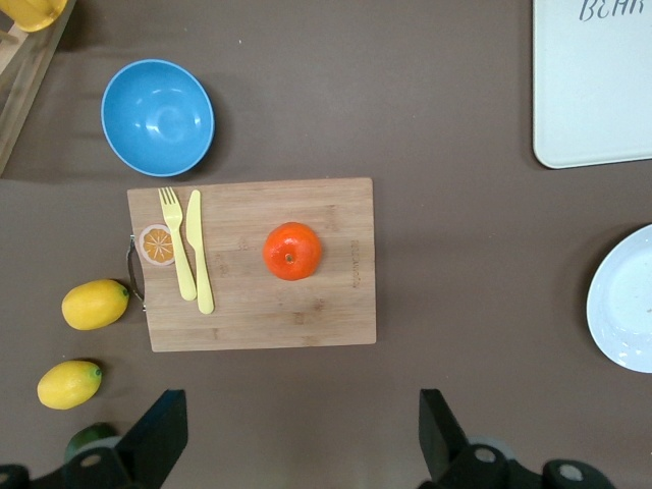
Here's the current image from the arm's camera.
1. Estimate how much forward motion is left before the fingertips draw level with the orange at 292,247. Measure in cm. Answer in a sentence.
Looking down the gripper's axis, the fingertips are behind the orange at 292,247 by 32.4 cm.
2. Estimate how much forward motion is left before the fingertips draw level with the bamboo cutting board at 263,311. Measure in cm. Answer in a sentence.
Looking down the gripper's axis, the fingertips are behind the bamboo cutting board by 39.3 cm.
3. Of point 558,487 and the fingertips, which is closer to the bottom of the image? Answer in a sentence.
Point 558,487 is closer to the bottom edge than the fingertips.
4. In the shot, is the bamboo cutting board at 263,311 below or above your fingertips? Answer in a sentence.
The bamboo cutting board at 263,311 appears above the fingertips in the shot.
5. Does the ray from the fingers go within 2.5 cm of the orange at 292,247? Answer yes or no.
No
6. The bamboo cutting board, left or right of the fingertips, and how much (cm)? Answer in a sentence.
Laterally, the bamboo cutting board lies away from the gripper tips by 8.4 cm left.
